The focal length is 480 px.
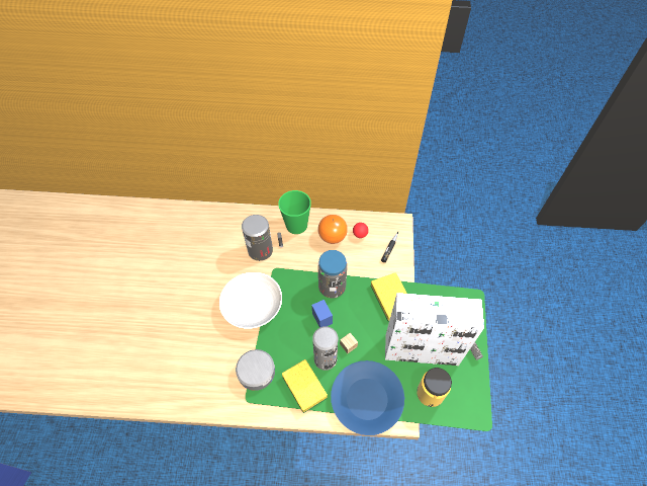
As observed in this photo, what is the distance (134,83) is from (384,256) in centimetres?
78.5

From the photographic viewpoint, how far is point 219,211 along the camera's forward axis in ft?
4.460

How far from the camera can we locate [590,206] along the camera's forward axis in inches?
89.92

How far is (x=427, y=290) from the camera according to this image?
3.990 feet

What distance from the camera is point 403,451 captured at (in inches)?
73.49

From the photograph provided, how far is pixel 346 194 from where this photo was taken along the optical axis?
61.99 inches

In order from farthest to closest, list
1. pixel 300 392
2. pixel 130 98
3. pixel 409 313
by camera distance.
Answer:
pixel 130 98
pixel 300 392
pixel 409 313

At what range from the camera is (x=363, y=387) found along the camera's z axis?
1080 mm

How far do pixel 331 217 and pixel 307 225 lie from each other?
0.098 m

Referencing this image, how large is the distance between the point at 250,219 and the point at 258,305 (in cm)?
21.2

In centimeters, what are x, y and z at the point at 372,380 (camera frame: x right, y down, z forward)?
(11.1, 31.0, 108.8)

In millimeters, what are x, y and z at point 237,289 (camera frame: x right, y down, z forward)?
(-214, 114, 1207)

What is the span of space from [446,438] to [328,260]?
1.163 metres

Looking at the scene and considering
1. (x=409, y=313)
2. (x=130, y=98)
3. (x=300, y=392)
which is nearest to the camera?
(x=409, y=313)

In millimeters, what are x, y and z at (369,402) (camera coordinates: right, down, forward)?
(102, 351, 1062)

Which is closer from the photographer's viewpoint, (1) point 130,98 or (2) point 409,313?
(2) point 409,313

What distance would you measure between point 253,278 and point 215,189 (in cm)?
50.7

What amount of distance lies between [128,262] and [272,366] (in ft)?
1.603

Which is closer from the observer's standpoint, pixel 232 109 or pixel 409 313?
pixel 409 313

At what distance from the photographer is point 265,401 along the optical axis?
3.509 ft

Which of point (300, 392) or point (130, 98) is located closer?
point (300, 392)

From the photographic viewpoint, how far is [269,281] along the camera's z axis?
3.952 ft

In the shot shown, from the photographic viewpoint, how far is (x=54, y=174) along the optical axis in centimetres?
160.7
